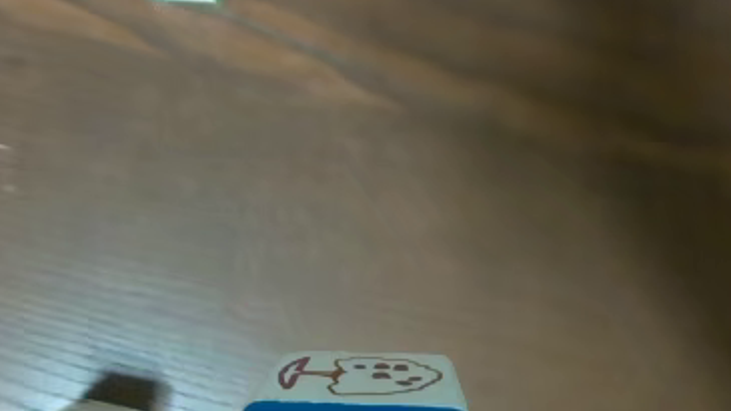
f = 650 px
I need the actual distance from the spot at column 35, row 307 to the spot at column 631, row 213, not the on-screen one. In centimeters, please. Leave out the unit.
25.2
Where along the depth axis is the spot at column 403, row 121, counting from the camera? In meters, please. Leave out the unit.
0.276
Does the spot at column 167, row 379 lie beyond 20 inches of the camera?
no
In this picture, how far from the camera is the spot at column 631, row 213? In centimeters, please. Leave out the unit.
28.0
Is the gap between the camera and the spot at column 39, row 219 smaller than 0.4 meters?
yes
